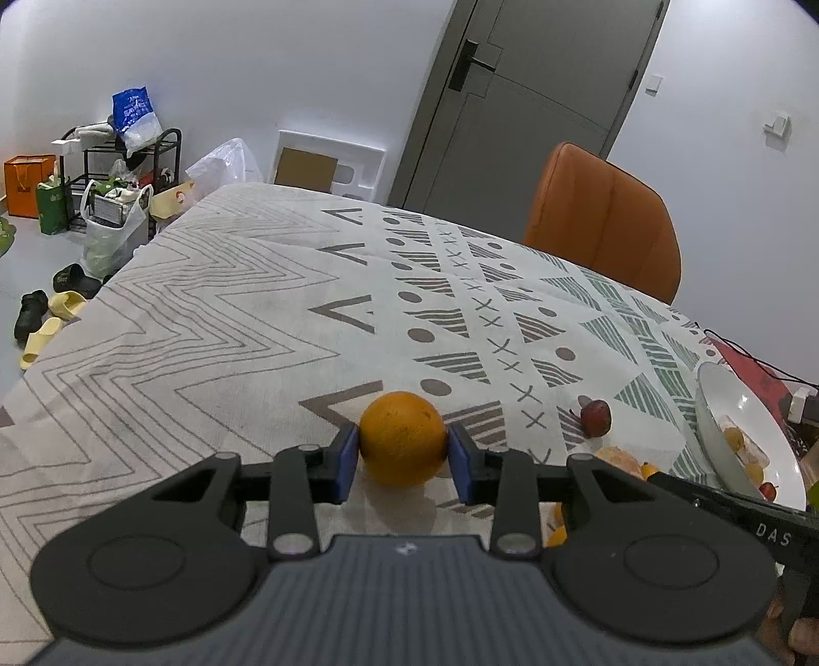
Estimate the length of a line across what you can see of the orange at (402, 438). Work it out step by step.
Real size ≈ 3.8 cm
Edges: (399, 391), (407, 487)
Size in the image = √((407 - 399)² + (487 - 391)²) = 96 px
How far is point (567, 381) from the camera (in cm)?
26.7
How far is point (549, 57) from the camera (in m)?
1.175
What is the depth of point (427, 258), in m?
0.350
